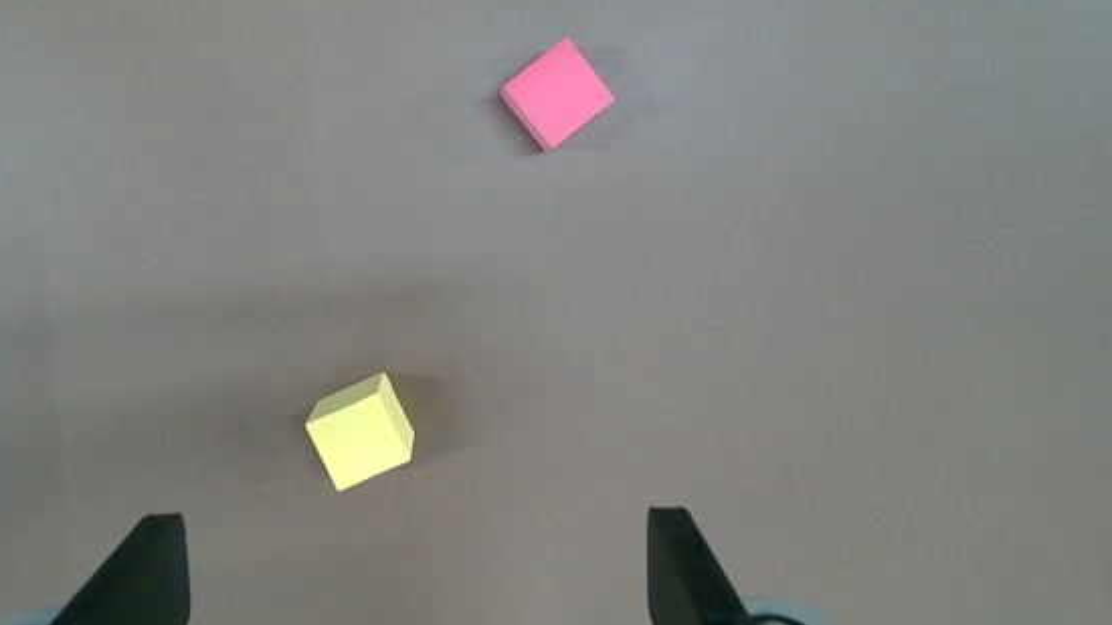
If the red cube located at (x=559, y=94) got shoved toward the loose yellow cube located at (x=358, y=433), would it move to the right from the camera's view? no
Suppose the red cube located at (x=559, y=94) stays put and the loose yellow cube located at (x=358, y=433) is blown toward it. Would the loose yellow cube located at (x=358, y=433) drift to the right in the photo? yes
If fog creeps into the image from the top edge, which of the red cube located at (x=559, y=94) or the loose yellow cube located at (x=358, y=433) is swallowed first? the red cube
